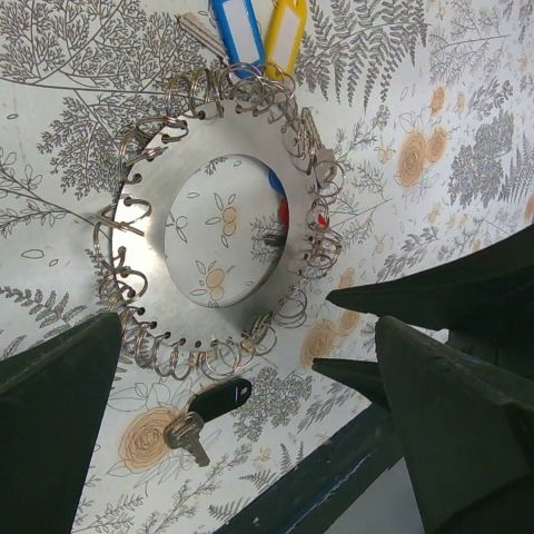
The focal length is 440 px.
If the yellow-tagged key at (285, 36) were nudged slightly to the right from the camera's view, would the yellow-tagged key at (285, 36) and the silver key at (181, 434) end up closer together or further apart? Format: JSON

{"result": "further apart"}

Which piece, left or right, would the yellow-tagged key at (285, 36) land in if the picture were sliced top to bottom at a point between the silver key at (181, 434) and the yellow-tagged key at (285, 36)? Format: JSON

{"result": "right"}

